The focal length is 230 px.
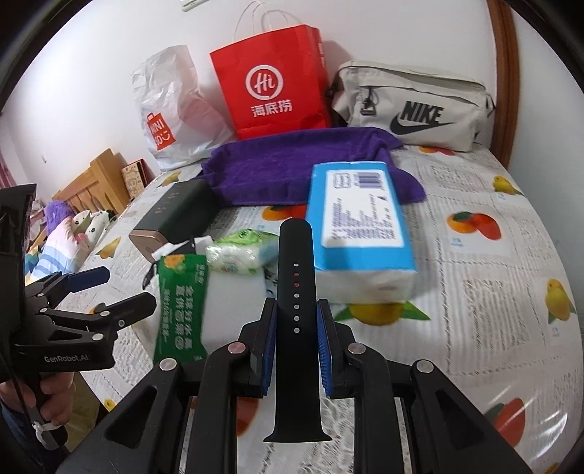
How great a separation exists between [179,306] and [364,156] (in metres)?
0.346

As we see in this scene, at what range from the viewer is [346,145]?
0.407 metres

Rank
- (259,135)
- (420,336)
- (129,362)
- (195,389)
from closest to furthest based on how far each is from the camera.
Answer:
(195,389) < (420,336) < (129,362) < (259,135)

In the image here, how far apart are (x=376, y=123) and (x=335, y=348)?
1.460 feet

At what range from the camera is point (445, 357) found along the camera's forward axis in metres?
0.139

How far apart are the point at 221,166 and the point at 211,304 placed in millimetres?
344

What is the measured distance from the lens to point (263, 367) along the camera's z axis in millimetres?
70

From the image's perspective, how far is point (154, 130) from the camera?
42.6 centimetres

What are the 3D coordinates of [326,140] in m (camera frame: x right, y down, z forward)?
(0.061, -0.221, 0.421)

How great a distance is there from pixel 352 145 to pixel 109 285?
512 mm

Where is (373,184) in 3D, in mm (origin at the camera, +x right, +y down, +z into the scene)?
(78, -65, 213)

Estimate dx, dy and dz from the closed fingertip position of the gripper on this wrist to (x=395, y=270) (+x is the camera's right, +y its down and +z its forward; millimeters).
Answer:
(70, -21, 20)

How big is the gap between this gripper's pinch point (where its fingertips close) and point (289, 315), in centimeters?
2.3

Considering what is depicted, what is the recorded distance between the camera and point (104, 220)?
919mm

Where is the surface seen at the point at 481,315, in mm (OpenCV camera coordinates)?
(174, 64, 151)

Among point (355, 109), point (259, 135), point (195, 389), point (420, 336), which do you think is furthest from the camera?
point (259, 135)

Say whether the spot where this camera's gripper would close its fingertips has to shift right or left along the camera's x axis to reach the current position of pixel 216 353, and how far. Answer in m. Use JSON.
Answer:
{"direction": "left", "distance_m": 0.030}

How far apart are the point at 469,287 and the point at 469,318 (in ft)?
0.114

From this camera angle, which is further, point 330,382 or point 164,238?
point 164,238

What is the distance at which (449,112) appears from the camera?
30.8cm

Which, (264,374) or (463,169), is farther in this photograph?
(463,169)

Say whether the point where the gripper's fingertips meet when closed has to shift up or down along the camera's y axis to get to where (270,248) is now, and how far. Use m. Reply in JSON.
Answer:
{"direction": "up", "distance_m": 0.036}

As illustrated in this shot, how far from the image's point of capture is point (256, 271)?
0.191 meters

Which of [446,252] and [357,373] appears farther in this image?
[446,252]

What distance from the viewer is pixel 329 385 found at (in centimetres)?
6.5

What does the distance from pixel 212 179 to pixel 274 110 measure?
0.214 metres

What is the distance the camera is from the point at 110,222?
93.3 centimetres
